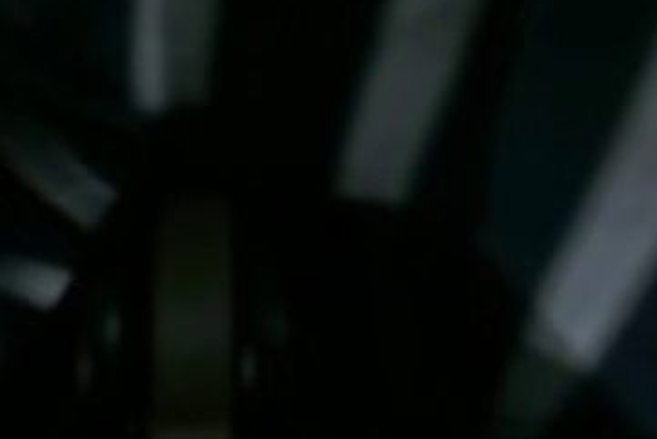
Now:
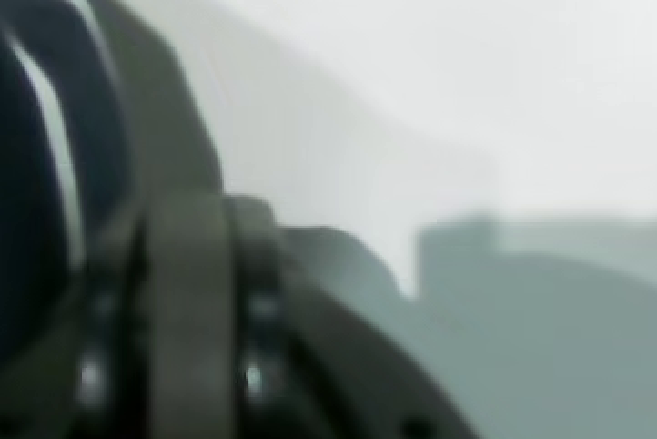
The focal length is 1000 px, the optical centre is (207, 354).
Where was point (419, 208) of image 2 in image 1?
out of view
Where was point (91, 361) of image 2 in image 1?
on the gripper
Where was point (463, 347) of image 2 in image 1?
out of view
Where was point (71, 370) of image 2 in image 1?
on the gripper
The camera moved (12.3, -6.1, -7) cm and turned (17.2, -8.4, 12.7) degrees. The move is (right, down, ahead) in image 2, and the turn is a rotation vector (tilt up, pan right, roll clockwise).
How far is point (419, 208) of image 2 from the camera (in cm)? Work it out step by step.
Same point in image 1: out of view, so can't triangulate
Depth by eye ≈ 14.9 cm
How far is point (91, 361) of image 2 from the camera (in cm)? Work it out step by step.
Same point in image 1: it moves with the camera, so can't triangulate
Depth by eye ≈ 9.1 cm
